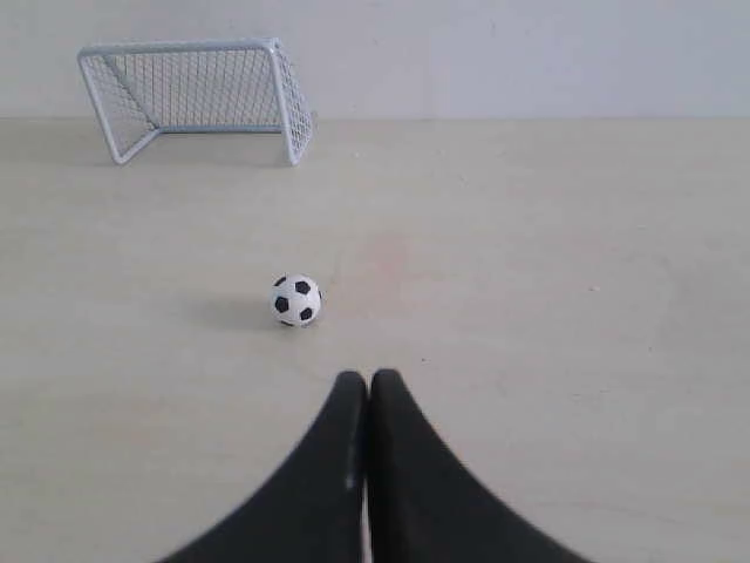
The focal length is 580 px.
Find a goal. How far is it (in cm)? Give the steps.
Pixel: (206, 87)
Endpoints: (94, 108), (305, 100)
Size in pixels = sqrt((305 - 94)**2 + (108 - 100)**2) = 211 px
Physical size ~ 22.2 cm
Depth = focal length * physical size / size in pixels = 580 * 22.2 / 211 = 61.0 cm
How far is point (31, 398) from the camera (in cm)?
36.9
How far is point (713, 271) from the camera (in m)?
0.411
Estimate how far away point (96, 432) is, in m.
0.343
